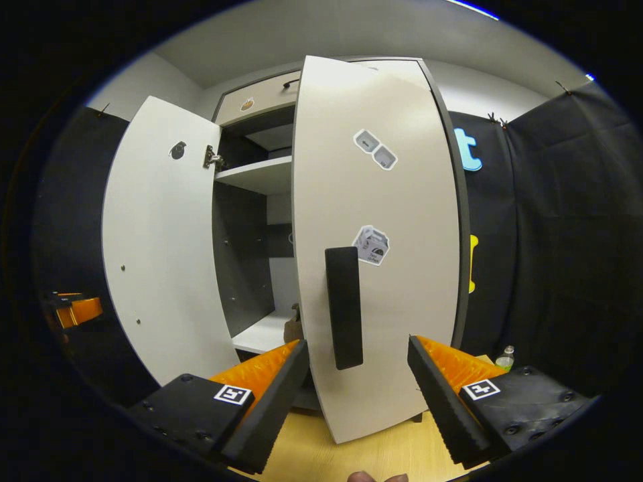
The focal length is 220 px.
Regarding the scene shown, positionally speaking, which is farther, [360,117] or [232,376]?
[360,117]

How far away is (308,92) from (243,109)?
214 mm

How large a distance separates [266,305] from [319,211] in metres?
0.525

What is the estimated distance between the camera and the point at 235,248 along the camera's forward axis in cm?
54.5

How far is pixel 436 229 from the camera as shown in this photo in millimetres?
292

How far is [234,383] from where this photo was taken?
78mm

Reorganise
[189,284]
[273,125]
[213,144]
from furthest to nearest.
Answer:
[273,125] → [213,144] → [189,284]

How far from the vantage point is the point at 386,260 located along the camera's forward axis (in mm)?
290

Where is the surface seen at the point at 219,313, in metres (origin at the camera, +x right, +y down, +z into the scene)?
(-0.241, 0.184, 0.429)

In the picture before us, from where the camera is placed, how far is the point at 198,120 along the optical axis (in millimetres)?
342

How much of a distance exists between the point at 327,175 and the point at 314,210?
0.059 metres

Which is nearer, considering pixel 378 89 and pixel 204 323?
pixel 378 89

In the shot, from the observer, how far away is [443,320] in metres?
0.292

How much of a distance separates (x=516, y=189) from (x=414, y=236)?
3.577ft

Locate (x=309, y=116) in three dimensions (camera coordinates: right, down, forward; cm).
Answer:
(-2.7, -21.8, 27.9)

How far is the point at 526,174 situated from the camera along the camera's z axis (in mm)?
680

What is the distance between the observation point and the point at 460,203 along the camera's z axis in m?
0.286

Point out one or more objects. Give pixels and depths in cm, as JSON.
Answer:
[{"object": "small bottle", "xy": [506, 357], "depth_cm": 35.3}]
